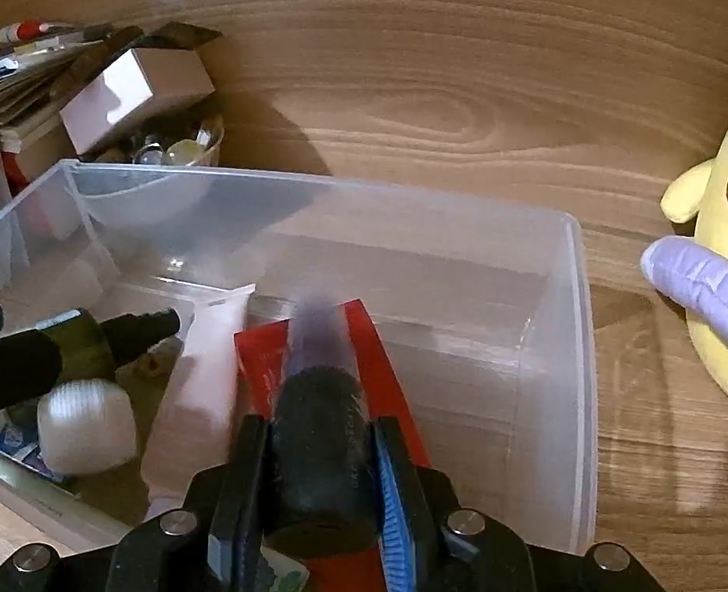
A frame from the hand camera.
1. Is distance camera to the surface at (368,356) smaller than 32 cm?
Yep.
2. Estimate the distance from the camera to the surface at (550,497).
Approximately 11.6 cm.
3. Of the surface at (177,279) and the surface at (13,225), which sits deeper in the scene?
The surface at (177,279).
